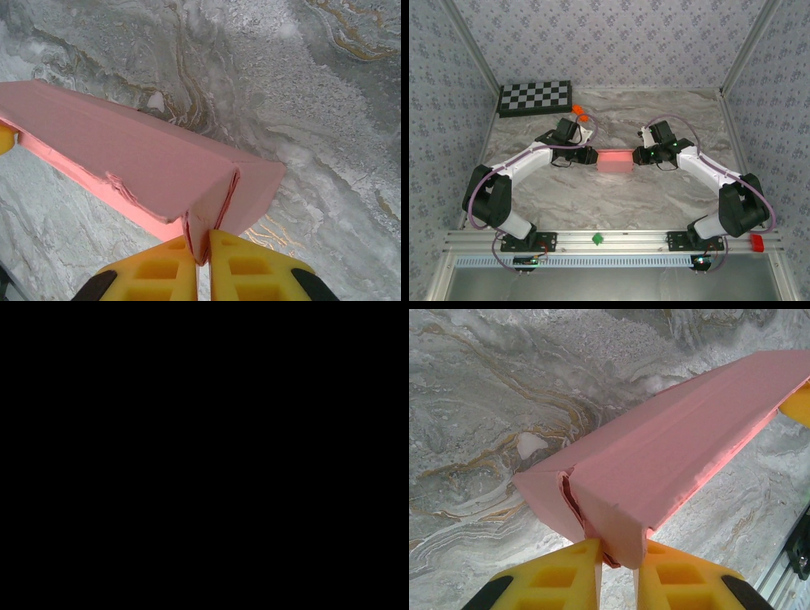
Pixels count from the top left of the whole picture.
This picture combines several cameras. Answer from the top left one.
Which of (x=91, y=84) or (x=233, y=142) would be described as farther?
(x=91, y=84)

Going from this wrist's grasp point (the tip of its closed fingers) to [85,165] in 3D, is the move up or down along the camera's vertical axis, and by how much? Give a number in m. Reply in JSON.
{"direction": "up", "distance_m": 0.031}

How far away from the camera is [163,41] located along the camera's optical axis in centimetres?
23.4

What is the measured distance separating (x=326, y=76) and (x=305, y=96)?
0.019 m

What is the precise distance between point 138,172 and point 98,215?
0.718 feet

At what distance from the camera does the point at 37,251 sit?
0.317m

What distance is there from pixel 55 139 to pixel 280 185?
14.7 centimetres

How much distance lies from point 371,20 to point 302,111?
7.1 cm

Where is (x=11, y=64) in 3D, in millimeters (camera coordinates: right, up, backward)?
(-285, 129, -364)

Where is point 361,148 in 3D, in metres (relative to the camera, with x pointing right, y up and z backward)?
(0.104, 0.002, -0.158)

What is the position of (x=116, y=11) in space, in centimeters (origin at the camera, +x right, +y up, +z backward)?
(-9.2, 15.2, -26.5)

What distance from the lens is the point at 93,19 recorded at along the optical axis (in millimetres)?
282

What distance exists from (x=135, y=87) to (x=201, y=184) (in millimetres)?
199

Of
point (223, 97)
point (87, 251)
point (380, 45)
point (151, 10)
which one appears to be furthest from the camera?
point (87, 251)

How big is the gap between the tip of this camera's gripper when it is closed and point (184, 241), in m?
0.013

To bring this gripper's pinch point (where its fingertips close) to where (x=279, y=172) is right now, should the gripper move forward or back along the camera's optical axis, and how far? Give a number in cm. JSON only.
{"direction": "forward", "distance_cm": 7.4}

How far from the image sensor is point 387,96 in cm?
15.2

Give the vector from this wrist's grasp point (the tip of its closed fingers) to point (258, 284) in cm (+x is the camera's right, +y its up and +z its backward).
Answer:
(1.3, 0.3, 3.5)

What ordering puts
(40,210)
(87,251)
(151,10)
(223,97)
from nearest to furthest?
(223,97), (151,10), (87,251), (40,210)

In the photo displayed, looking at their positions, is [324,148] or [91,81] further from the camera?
[91,81]

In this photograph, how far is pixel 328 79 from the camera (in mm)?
168

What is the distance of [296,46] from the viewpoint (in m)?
0.179

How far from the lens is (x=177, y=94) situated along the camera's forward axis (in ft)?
0.738

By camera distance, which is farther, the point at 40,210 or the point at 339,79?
the point at 40,210

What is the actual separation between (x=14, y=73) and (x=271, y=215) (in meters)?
0.407

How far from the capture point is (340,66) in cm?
16.5

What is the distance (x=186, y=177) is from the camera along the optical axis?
0.080 meters
